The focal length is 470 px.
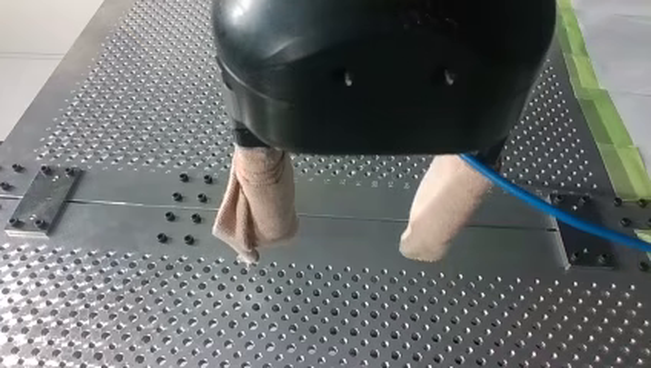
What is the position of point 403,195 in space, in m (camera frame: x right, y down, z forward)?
(0.088, -0.004, 0.566)

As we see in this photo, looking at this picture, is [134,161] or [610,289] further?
[134,161]

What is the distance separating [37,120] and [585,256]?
0.715m

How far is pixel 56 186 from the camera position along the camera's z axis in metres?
0.566

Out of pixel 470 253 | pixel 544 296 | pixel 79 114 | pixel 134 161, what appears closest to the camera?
pixel 544 296

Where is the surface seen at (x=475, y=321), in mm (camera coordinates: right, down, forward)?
(144, 122, 466)

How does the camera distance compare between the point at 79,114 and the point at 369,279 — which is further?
the point at 79,114

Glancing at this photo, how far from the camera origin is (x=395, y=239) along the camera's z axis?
0.526m

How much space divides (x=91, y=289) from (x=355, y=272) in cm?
27.5

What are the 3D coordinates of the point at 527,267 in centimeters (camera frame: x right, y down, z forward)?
(21.2, 7.5, 50.5)

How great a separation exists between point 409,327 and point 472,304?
7.1cm

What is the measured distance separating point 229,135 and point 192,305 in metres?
0.249

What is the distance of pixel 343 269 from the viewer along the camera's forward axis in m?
0.501

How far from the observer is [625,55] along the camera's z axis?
0.758 metres

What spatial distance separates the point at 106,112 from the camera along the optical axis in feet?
2.151

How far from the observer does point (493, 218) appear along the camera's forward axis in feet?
1.789

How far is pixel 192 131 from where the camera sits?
2.083ft

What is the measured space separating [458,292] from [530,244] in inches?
4.26

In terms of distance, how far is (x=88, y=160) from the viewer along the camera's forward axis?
59.9 centimetres

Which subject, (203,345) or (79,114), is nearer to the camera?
(203,345)

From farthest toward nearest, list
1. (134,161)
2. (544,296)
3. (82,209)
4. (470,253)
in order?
(134,161)
(82,209)
(470,253)
(544,296)

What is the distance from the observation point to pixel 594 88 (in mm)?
698

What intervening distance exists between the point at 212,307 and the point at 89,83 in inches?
16.95
